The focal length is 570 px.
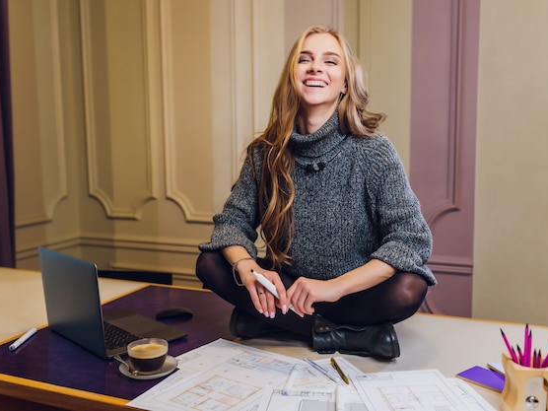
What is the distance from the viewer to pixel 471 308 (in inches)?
101

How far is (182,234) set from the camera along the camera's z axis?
3.09m

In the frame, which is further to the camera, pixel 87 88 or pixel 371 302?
pixel 87 88

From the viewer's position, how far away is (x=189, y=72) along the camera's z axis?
2.95m

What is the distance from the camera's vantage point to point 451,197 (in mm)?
2516

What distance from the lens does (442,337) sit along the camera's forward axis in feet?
4.35

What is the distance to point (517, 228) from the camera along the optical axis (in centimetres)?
243

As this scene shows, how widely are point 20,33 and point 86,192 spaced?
0.94 m

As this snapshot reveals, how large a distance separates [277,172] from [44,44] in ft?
6.95

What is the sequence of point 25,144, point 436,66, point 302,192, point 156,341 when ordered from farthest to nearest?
point 25,144 → point 436,66 → point 302,192 → point 156,341

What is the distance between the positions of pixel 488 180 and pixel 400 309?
1.44m

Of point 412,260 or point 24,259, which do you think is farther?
point 24,259

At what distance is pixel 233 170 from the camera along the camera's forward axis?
9.60 feet

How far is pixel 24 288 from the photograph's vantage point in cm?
183

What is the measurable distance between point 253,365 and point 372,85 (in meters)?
1.72

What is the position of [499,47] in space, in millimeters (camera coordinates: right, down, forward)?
(942, -660, 2372)

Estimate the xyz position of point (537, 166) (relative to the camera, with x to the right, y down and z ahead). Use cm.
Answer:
(111, -17, 238)

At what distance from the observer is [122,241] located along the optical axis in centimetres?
325

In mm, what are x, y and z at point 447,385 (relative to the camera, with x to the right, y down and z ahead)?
(324, 336, 1054)

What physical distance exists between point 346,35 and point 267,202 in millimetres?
1391

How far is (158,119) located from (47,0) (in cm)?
87

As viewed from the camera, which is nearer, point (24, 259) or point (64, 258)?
point (64, 258)

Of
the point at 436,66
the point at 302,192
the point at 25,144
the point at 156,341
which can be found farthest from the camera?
the point at 25,144
